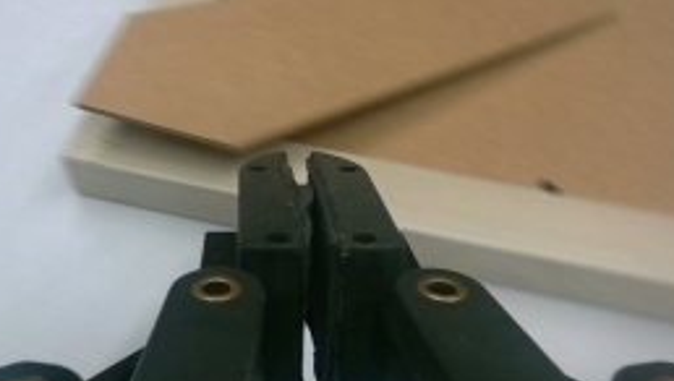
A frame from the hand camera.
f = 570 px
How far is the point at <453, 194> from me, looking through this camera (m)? 0.184 m.
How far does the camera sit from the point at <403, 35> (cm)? 22.1 cm.
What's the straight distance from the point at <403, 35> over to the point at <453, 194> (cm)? 7.1 cm.
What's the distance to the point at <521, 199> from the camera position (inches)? 7.3 in.
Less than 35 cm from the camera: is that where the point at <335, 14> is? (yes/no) Yes.
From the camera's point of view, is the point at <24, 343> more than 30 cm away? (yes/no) No.
